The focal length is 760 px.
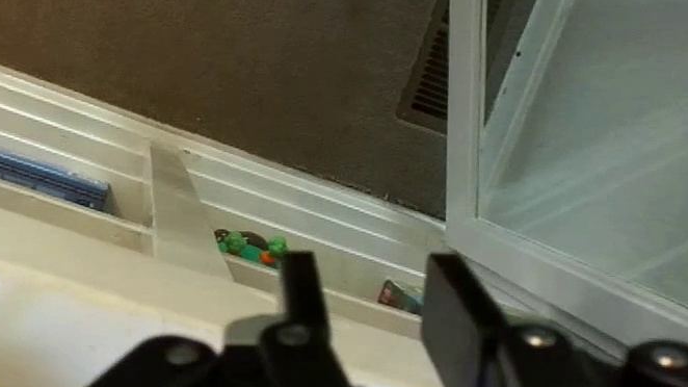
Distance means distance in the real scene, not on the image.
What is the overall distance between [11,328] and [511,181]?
1130 mm

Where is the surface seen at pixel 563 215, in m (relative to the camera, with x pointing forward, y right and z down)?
(1.127, 0.303, 0.033)

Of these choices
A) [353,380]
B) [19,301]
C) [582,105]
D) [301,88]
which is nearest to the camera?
[19,301]

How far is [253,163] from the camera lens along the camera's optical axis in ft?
4.051

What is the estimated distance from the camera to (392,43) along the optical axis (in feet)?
4.266

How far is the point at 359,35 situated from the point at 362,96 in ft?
0.324

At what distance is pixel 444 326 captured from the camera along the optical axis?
6.34 inches

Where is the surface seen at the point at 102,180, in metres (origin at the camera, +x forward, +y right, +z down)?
(0.826, -0.270, -0.015)

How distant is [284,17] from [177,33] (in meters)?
0.176

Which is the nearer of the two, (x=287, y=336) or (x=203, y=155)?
(x=287, y=336)

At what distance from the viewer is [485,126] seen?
4.201 feet

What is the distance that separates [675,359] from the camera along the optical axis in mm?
125

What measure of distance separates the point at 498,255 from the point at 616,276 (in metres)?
0.232

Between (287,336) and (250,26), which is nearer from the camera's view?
(287,336)

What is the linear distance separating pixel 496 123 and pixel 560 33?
164 millimetres

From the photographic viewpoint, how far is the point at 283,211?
1.183 m

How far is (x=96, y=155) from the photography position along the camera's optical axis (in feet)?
3.536

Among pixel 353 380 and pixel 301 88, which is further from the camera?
pixel 301 88

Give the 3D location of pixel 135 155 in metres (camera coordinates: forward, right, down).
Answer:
(1.103, -0.309, -0.057)

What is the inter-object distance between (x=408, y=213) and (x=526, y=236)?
24.3 cm

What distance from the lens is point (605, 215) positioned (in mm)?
1022

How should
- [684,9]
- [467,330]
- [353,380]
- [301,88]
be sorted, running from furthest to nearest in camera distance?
[301,88] → [684,9] → [353,380] → [467,330]

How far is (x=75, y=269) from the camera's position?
0.207 m
